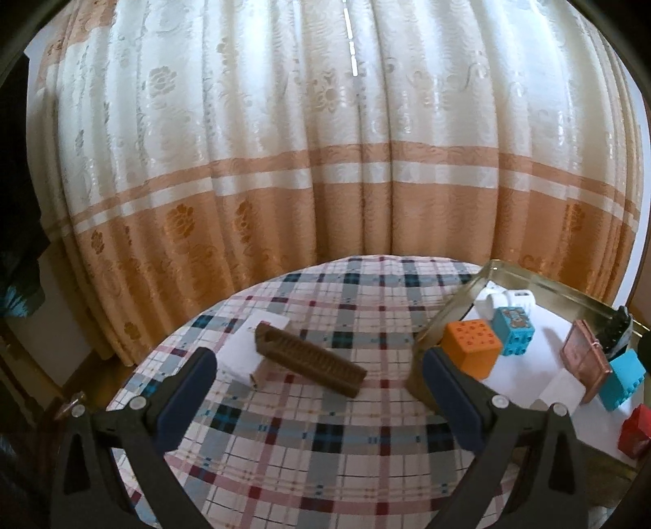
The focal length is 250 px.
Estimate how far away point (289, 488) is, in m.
0.120
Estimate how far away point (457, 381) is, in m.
0.076
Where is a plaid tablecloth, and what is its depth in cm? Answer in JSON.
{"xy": [309, 440], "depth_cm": 15.4}
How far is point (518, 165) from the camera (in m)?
0.294
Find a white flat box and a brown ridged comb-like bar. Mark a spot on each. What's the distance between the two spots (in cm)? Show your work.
White flat box: pixel (252, 346), depth ≈ 20.8 cm
Brown ridged comb-like bar: pixel (311, 358), depth ≈ 19.2 cm
Offset in the image plane ≈ 5.2 cm
Depth offset = 20.8 − 19.2 = 1.6 cm
Total distance = √(offset in the image plane² + depth offset²) = √(5.2² + 1.6²) = 5.4 cm
